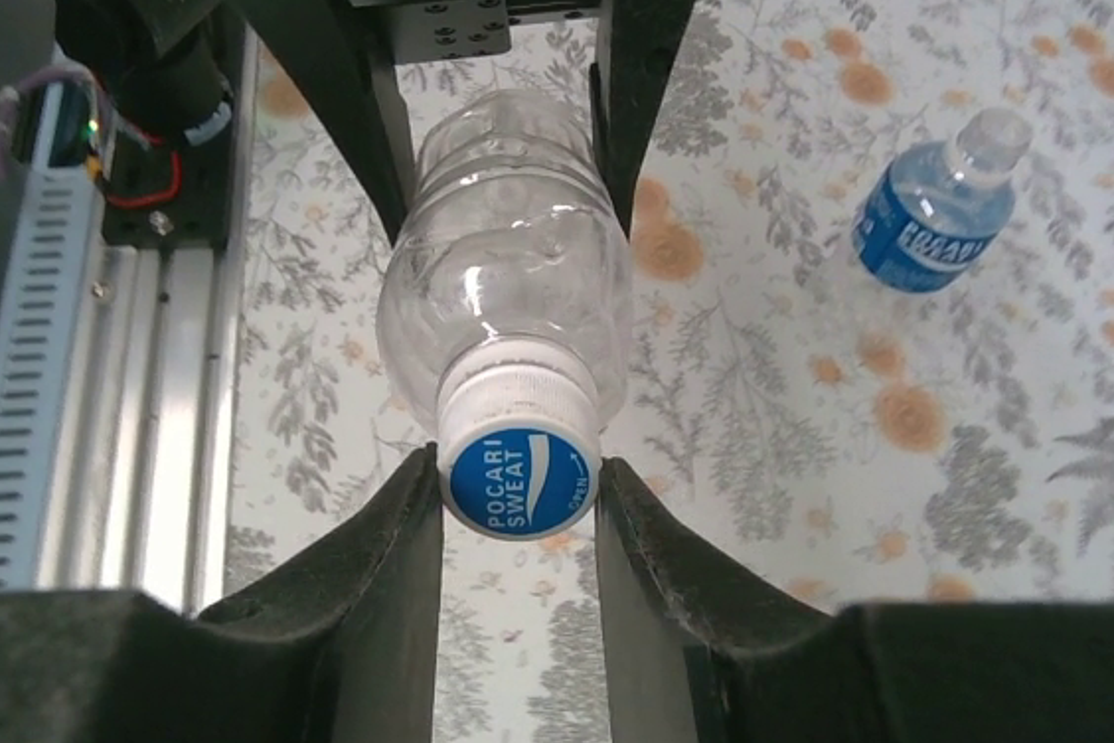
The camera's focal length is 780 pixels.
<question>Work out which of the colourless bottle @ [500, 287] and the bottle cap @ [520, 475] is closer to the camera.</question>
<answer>The bottle cap is closer.</answer>
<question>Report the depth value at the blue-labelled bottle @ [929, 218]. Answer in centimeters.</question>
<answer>About 36.1 cm from the camera.</answer>
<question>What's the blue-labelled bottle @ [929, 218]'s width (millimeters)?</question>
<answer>roughly 59 mm</answer>
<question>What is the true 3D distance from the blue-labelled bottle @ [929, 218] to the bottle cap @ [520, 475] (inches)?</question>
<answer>I get 12.1 in.</answer>
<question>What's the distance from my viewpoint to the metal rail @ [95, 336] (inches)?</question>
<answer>It's about 16.8 in away.</answer>
